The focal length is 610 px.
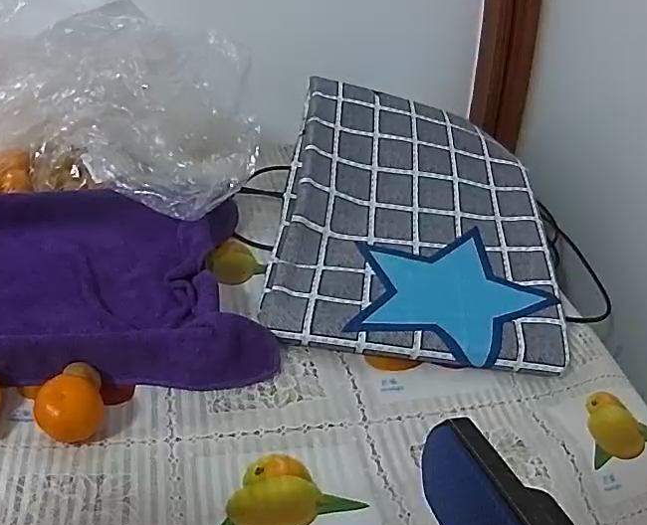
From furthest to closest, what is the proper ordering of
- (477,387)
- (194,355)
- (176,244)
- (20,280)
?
(176,244)
(20,280)
(477,387)
(194,355)

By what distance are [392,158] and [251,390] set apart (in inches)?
11.10

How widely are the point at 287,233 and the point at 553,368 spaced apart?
0.243m

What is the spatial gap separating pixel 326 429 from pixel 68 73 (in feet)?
1.491

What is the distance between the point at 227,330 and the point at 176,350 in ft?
0.116

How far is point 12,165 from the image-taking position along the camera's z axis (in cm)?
57.0

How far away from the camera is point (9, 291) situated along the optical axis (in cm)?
44.1

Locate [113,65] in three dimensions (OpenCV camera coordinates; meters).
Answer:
(-0.201, -0.197, 0.558)

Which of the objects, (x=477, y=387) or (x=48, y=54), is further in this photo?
(x=48, y=54)

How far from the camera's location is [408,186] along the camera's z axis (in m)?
0.565

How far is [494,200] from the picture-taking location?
565 millimetres

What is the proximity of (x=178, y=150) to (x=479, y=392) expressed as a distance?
340 mm

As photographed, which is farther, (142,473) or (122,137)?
(122,137)

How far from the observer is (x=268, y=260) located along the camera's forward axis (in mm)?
531

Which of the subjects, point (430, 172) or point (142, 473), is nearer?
point (142, 473)

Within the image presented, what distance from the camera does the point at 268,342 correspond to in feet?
1.358

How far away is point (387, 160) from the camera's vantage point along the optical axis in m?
0.580

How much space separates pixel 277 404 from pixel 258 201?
0.262 metres

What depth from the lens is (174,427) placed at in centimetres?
36.5

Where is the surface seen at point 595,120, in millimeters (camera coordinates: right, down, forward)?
(294, -141, 592)

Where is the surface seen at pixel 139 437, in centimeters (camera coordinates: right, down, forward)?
(-10.9, 10.9, 35.4)

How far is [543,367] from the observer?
425 millimetres

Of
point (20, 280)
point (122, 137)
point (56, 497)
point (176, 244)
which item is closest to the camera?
point (56, 497)
